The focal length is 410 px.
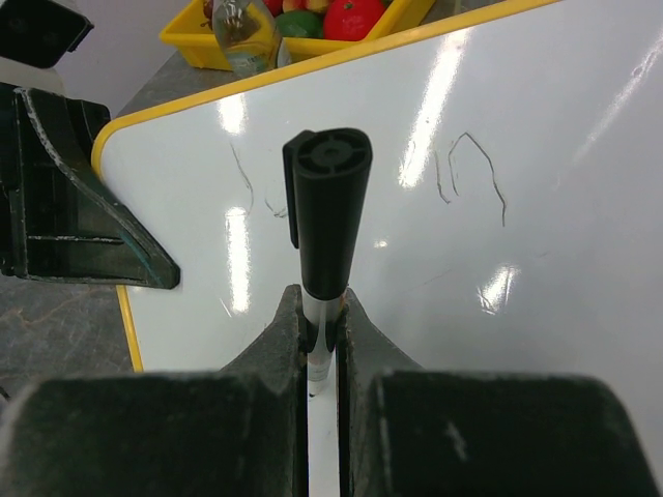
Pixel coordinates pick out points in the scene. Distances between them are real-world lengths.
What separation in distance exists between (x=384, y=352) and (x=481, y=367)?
0.109 m

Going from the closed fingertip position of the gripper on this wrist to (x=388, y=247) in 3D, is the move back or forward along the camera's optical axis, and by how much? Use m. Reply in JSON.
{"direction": "forward", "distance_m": 0.035}

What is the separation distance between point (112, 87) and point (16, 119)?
573 mm

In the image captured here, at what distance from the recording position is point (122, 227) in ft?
0.700

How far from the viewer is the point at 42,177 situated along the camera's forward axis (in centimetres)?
21.4

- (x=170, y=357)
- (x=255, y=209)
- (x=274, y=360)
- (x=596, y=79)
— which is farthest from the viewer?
(x=170, y=357)

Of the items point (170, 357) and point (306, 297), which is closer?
point (306, 297)

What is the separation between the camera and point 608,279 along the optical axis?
0.528 ft

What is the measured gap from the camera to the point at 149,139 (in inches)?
8.39

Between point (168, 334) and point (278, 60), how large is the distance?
0.329 m

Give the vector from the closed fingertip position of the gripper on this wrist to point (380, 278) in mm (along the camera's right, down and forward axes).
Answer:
(26, -5, 37)

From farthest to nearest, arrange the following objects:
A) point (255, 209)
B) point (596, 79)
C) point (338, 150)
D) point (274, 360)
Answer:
point (255, 209) → point (596, 79) → point (274, 360) → point (338, 150)

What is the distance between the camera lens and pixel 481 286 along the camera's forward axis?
0.175 meters

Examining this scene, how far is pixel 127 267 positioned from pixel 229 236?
0.061 metres

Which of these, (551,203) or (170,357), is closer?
(551,203)

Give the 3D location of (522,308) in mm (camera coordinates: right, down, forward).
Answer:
(82, 25, 171)

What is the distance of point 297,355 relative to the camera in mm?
90

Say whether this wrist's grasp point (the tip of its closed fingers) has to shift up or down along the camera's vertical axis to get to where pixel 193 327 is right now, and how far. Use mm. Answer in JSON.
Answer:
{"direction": "down", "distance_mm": 24}

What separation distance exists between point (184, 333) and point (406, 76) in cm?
17.1

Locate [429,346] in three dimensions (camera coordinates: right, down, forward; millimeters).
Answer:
(45, 44, 183)

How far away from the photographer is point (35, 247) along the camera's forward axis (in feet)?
0.701

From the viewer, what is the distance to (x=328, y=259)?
0.261 feet

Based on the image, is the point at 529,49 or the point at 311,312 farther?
the point at 529,49

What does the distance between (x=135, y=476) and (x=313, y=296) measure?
68 mm

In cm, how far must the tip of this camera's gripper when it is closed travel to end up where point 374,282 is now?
4.5

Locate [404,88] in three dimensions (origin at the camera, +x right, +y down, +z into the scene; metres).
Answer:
(0.033, -0.070, 0.176)

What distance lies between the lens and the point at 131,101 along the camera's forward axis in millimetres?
649
